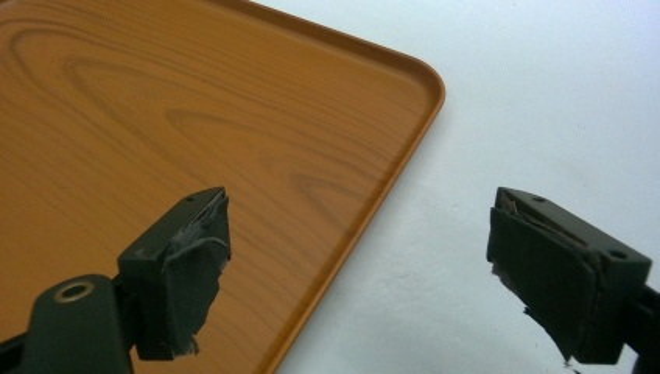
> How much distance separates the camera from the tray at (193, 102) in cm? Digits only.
22.7
